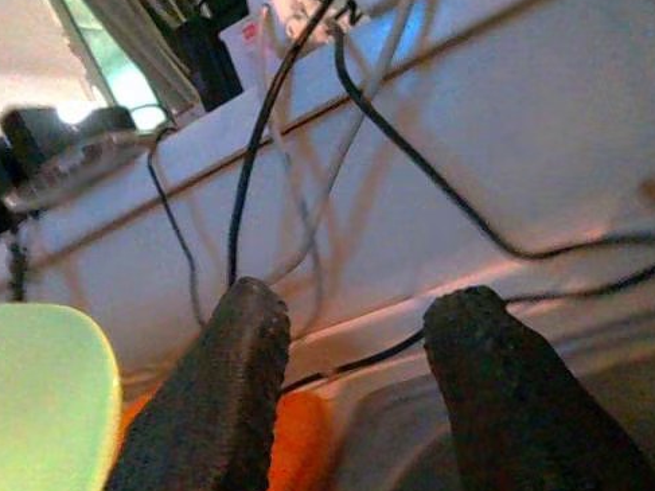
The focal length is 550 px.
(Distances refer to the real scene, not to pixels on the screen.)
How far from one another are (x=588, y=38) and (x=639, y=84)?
42mm

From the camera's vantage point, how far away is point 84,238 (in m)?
0.48

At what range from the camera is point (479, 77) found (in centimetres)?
35.1

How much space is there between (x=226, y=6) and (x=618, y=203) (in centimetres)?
33.3

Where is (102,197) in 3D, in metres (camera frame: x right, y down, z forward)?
(-0.191, -0.041, 0.458)

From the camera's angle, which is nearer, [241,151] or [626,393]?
[626,393]

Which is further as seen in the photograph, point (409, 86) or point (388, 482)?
point (409, 86)

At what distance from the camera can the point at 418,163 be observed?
1.047 feet

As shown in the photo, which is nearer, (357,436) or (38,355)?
(38,355)

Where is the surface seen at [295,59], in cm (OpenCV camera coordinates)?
(-2.2, -13.0, 38.1)

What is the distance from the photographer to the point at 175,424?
0.07 meters

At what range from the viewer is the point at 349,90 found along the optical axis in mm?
316

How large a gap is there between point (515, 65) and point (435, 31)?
56 mm

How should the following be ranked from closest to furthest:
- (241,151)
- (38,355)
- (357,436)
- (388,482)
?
(38,355) → (388,482) → (357,436) → (241,151)

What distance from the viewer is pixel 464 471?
0.236ft

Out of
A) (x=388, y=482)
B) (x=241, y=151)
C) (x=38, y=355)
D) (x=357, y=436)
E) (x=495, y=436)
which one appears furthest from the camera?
(x=241, y=151)

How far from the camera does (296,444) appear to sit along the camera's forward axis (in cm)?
33.6

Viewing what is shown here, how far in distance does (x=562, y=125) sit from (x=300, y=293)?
228 millimetres

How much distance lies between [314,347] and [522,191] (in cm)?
20.5

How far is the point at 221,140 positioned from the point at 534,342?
0.36 meters

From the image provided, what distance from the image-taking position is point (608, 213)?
35.5cm

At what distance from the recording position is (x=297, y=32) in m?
0.40

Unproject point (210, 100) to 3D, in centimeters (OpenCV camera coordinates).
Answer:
(-10.1, -12.6, 46.8)
